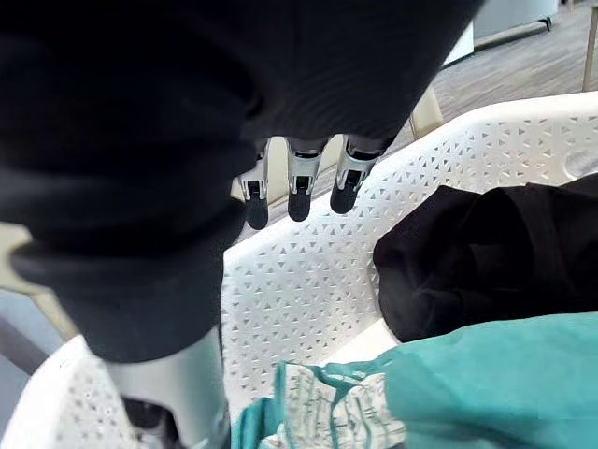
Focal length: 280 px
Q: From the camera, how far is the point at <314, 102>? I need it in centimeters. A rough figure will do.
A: 6cm
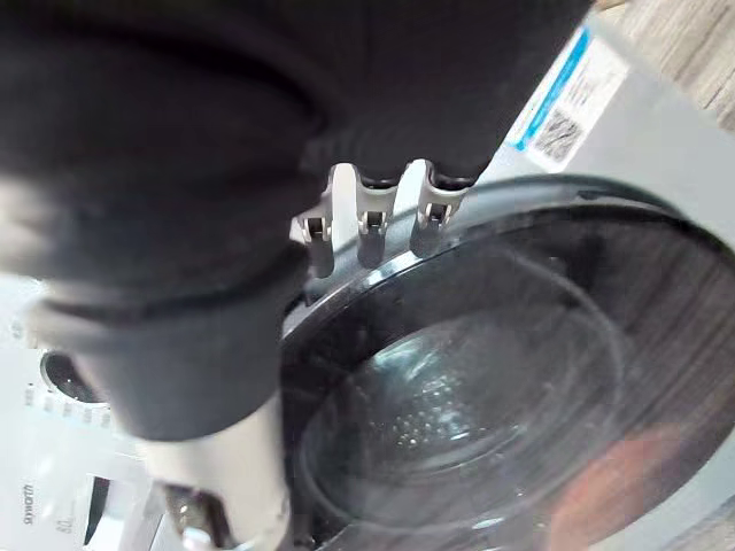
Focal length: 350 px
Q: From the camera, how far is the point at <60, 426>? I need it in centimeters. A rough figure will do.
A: 23cm
